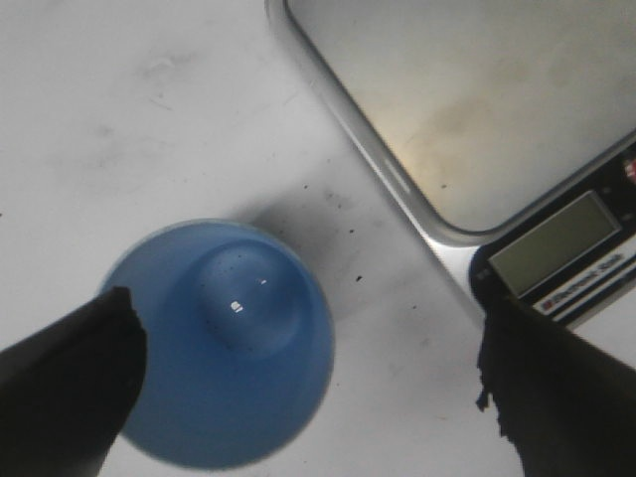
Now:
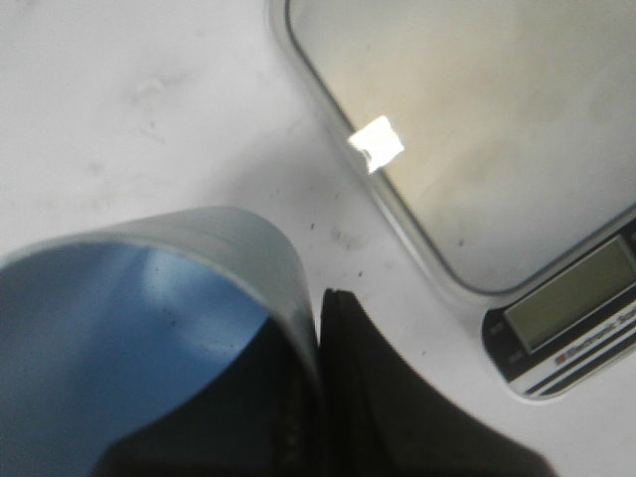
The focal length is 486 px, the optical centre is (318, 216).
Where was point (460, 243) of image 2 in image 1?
[443, 186]
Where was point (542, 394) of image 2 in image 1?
hidden
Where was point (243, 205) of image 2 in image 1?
[247, 165]
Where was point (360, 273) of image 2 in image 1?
[351, 230]
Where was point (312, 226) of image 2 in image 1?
[309, 186]
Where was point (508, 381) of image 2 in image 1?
hidden
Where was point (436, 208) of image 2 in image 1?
[421, 154]
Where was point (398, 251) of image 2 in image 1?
[388, 212]
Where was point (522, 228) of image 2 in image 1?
[498, 174]
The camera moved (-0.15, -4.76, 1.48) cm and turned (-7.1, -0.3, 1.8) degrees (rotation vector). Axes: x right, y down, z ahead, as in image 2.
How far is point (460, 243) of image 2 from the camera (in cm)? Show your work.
Same point in image 1: (443, 186)
Lens distortion: small
Corrected for the turn = (443, 186) rotated by (7.1, 0.3, -1.8) degrees = (446, 121)
Disparity in y = 121 - 243 = -122 px
Pixels from centre = 121 - 216 = -95 px
Depth = (focal length · move down - pixels from centre · move ahead) / disparity = (486 · (-4.76) - (-95) · 1.48) / (-122) = (-2313.36 - (-140.6)) / (-122) = -2172.76 / (-122) = 17.8 cm
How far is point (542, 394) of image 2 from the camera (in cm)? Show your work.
Same point in image 1: hidden, so can't triangulate
Depth by eye ≈ 20.1 cm
